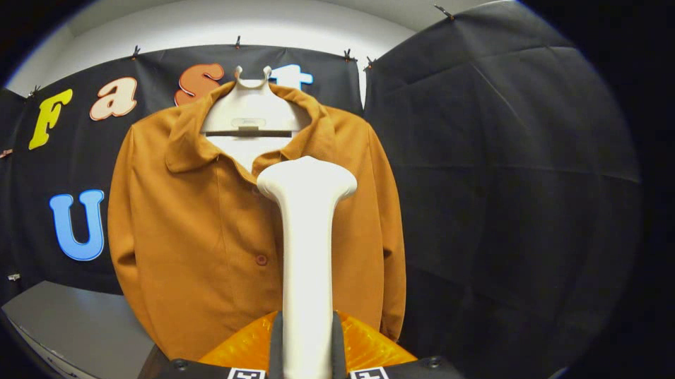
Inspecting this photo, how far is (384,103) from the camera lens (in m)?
1.026

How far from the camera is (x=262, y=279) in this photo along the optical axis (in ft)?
0.870

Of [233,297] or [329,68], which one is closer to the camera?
[233,297]

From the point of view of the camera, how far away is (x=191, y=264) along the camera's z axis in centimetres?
23.7

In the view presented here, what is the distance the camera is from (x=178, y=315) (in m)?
0.210

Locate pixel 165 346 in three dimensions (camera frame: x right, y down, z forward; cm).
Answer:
(-23.6, 24.9, 17.7)

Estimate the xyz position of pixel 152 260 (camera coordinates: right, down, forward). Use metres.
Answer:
(-0.241, 0.102, 0.218)

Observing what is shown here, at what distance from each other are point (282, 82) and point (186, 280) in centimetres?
99.4

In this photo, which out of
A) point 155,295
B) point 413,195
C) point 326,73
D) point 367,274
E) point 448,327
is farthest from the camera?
point 326,73

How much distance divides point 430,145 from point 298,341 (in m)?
0.804

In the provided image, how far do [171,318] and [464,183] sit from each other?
769mm

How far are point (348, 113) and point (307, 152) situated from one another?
13.5cm

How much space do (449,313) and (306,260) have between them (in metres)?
0.704

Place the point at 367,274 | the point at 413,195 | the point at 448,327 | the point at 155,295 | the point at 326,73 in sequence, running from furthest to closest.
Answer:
the point at 326,73
the point at 413,195
the point at 448,327
the point at 367,274
the point at 155,295

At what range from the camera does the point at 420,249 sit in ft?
2.436

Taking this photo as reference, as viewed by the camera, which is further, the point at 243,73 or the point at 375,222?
the point at 243,73

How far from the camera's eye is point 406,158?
2.854 ft

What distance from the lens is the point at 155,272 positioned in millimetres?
215

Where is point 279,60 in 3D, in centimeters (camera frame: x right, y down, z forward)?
(-25.1, -73.0, 93.3)

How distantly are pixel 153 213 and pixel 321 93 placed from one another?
0.997 meters

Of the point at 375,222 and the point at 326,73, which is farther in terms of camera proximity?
the point at 326,73

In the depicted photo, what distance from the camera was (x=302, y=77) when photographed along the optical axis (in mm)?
987

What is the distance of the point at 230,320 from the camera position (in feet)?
0.779
